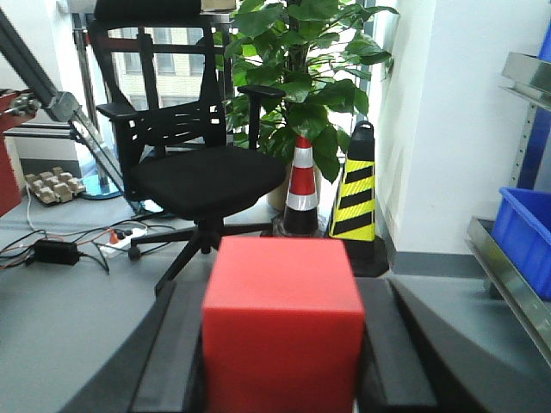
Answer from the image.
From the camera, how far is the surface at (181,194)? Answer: Roughly 1.388 meters.
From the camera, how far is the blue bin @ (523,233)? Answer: Roughly 1.192 meters.
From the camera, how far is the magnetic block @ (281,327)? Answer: Roughly 0.080 meters.
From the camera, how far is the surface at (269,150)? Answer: Roughly 1.936 meters.
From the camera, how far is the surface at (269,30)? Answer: Roughly 1.745 meters.
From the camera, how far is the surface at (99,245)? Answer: Roughly 1.927 meters.
